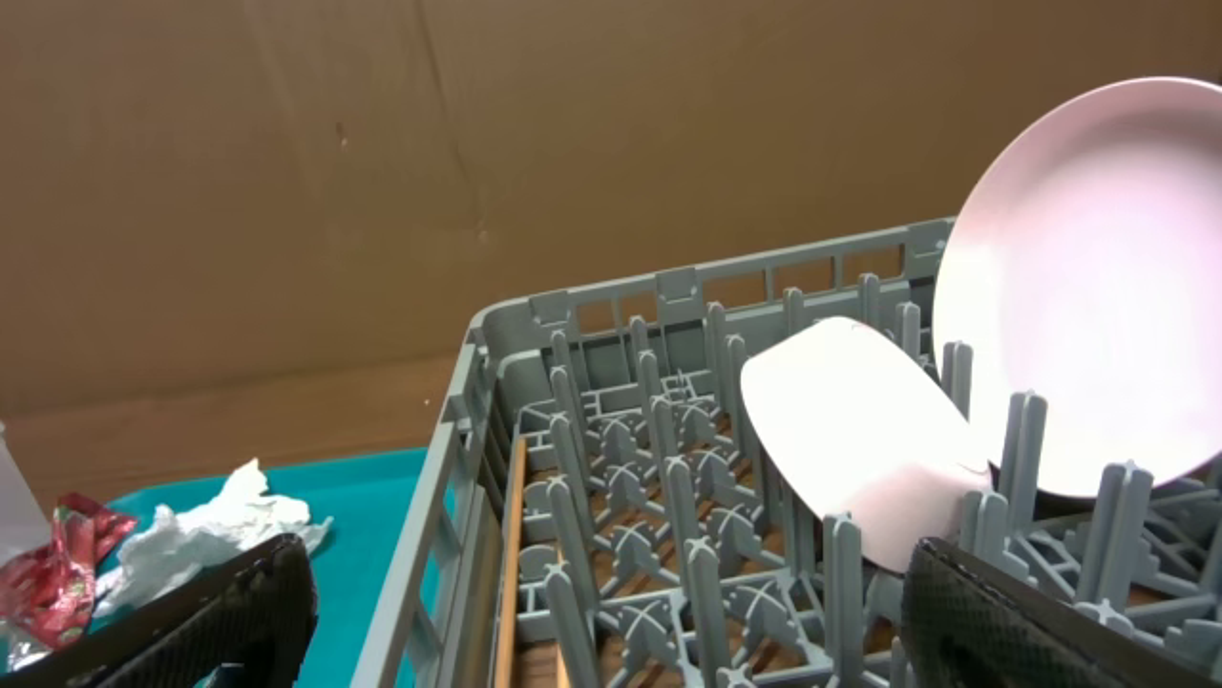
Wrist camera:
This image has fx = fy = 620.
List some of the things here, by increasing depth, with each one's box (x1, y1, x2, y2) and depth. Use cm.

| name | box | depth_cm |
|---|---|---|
| wooden chopstick | [495, 438, 527, 688] | 28.6 |
| pink plate | [934, 78, 1222, 497] | 30.0 |
| red foil wrapper | [0, 493, 136, 650] | 37.2 |
| crumpled white tissue | [94, 459, 332, 617] | 37.4 |
| gray plastic dish rack | [353, 220, 1222, 688] | 42.4 |
| teal tray | [111, 449, 439, 688] | 42.9 |

